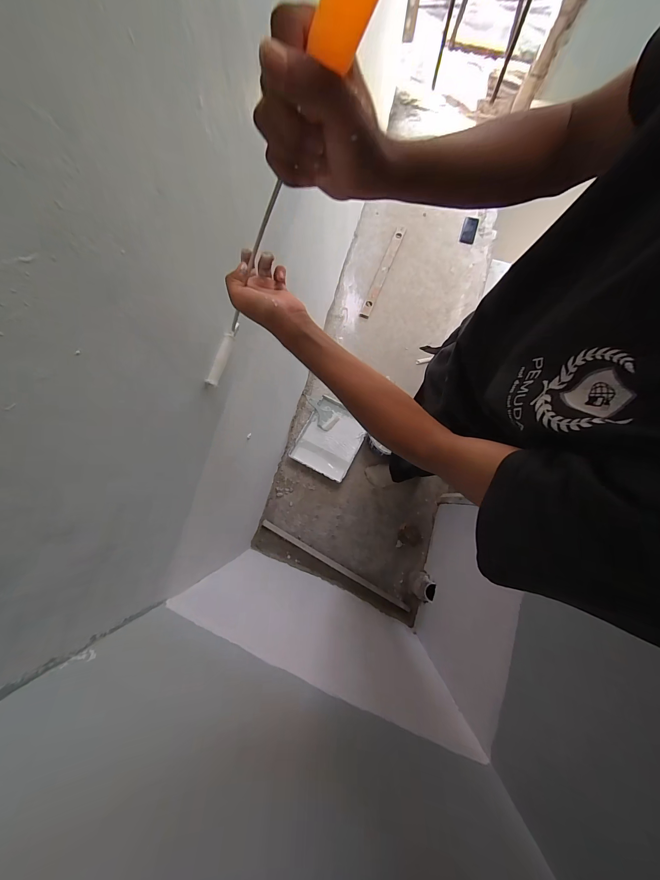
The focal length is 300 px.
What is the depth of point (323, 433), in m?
1.444
